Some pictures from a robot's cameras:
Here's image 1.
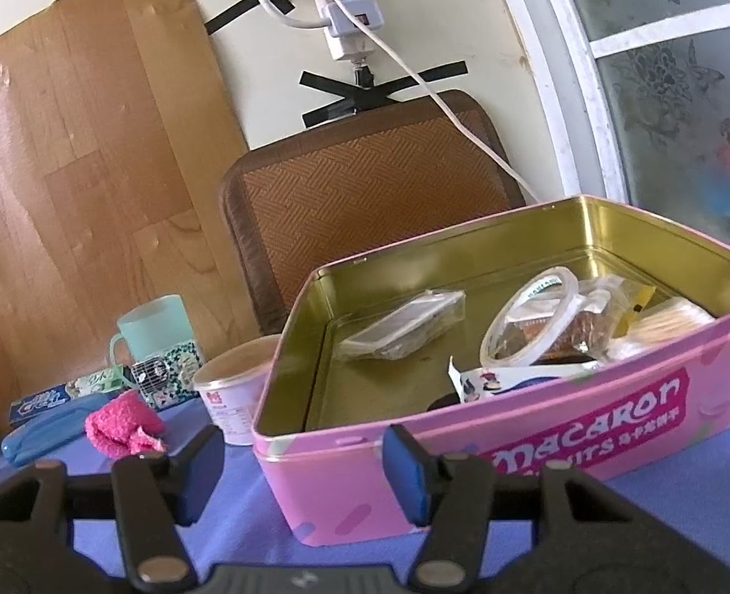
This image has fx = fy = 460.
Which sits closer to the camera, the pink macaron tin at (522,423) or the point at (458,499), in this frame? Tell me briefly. Looks like the point at (458,499).
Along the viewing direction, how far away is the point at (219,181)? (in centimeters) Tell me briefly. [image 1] Somewhere near 54.4 cm.
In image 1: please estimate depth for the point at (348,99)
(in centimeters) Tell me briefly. The depth is 54.9 cm.
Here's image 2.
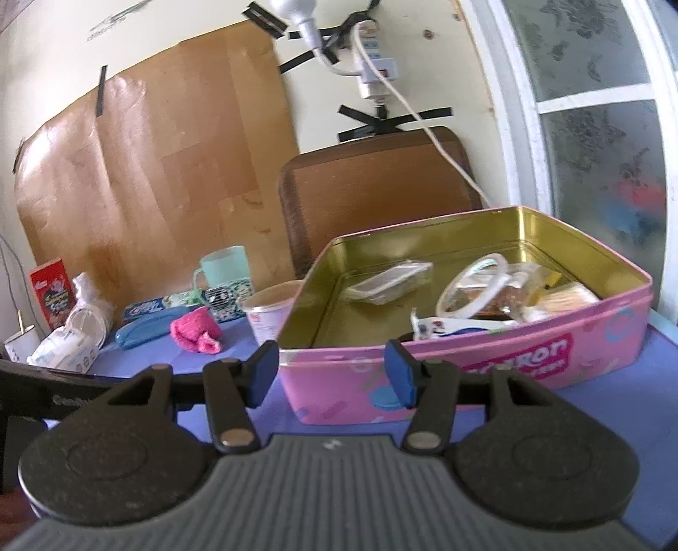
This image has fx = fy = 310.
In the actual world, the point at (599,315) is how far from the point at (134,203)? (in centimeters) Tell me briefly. The distance is about 73.2 cm.
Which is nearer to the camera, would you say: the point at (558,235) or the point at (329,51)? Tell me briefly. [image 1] The point at (558,235).
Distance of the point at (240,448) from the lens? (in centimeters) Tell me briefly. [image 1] It's 31.8 cm away.
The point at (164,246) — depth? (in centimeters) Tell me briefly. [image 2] Roughly 58.8 cm.
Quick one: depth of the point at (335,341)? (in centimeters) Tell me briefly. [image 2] It's roughly 32.4 cm from the lens.
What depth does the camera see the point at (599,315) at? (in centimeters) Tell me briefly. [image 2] 14.7 cm, roughly.
